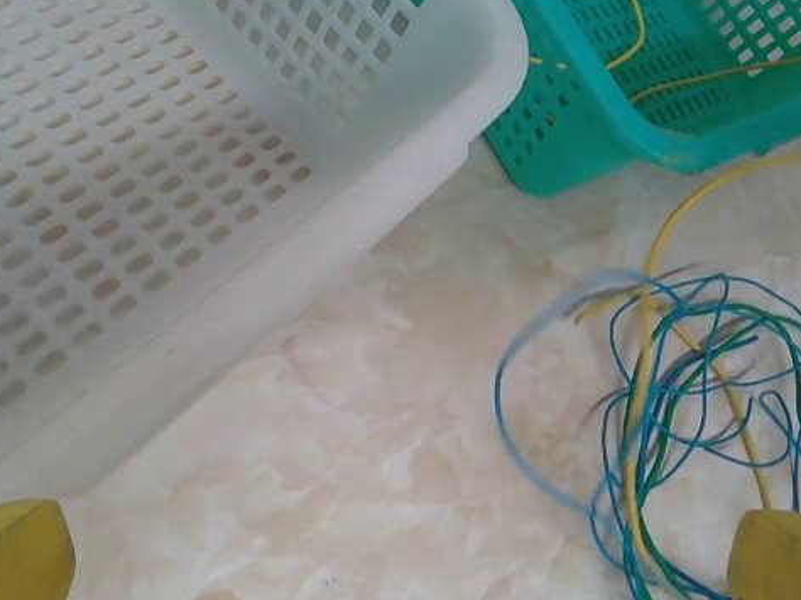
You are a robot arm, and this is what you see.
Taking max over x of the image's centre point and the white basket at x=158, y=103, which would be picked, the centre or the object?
The centre.
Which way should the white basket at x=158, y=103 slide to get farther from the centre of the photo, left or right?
Left.
